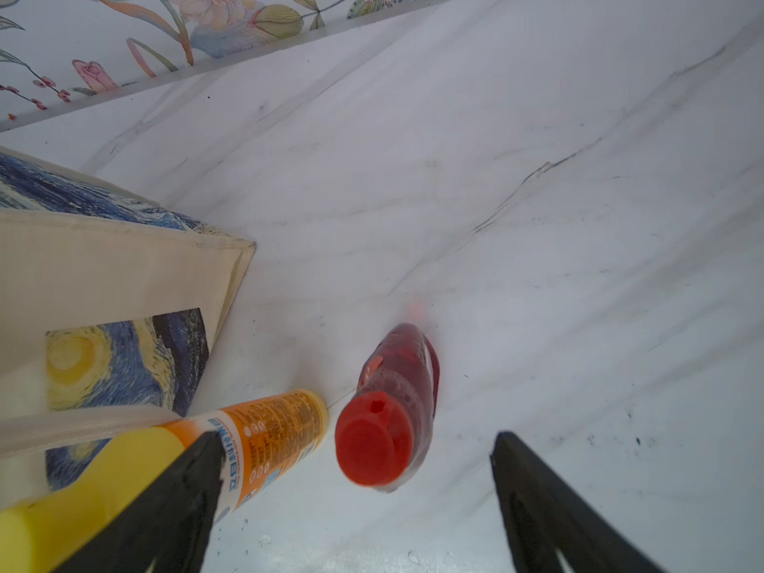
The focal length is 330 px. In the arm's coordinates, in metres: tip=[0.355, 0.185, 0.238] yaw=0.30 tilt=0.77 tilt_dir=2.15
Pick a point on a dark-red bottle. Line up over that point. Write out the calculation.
Dark-red bottle: at (384, 422)
Going straight down, the gripper lands at: (372, 440)
Offset right in the picture: about 0.005 m
Offset up in the picture: about 0.006 m
Picture right, in the arm's axes = (cos(yaw), sin(yaw)) = (cos(0.30), sin(0.30)) = (0.955, 0.296)
Picture up, in the arm's axes = (-sin(yaw), cos(yaw)) = (-0.296, 0.955)
Move = offset right * picture right + offset up * picture up = 0.005 * (0.955, 0.296) + 0.006 * (-0.296, 0.955) = (0.003, 0.007) m
Target = tip + move = (0.355, 0.185) + (0.003, 0.007) = (0.358, 0.192) m
Distance to move = sqrt(0.003^2 + 0.007^2) = 0.008 m
Lined up to begin with (within 0.02 m)? 0.008 < 0.02, so yes
